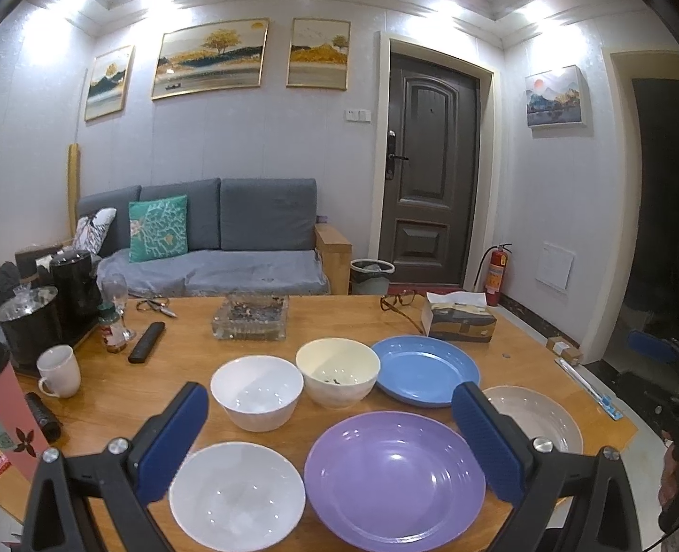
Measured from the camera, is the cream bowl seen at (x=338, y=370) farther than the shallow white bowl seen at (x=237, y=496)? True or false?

true

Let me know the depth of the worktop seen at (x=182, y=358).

~45.7 cm

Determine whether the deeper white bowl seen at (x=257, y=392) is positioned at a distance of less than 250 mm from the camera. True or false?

false

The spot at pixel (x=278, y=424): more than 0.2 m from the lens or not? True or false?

true

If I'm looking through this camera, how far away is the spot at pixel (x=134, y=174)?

~158.2 cm

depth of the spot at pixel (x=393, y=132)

~201.3 cm

